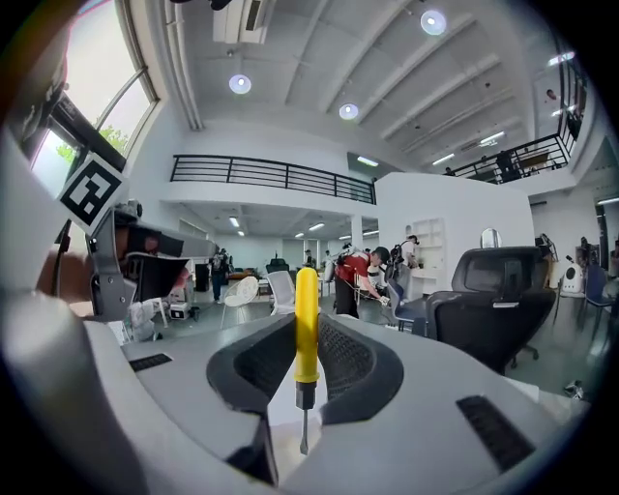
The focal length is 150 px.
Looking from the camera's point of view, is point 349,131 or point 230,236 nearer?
point 349,131

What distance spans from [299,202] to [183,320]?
343.5cm

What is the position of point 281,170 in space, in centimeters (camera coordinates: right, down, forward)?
(-75.2, -200.0, 363.3)

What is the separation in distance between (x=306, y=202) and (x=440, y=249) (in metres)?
3.33

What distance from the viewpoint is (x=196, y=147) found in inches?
113.91

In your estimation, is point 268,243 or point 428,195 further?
point 268,243

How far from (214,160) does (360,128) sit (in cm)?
520.3

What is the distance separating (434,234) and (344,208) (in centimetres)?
236.5

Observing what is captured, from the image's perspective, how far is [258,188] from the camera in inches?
126.84

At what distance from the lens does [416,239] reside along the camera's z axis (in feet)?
9.87

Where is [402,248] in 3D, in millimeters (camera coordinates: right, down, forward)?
(1994, 80, 2839)

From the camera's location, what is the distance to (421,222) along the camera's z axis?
9.823ft

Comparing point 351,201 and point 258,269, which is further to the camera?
point 258,269

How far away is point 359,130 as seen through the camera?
456.1 cm

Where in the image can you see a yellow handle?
(307, 310)

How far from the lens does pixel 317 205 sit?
371.8 centimetres

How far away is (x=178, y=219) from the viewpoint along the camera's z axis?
11.564 ft

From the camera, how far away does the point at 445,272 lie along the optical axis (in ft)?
7.91
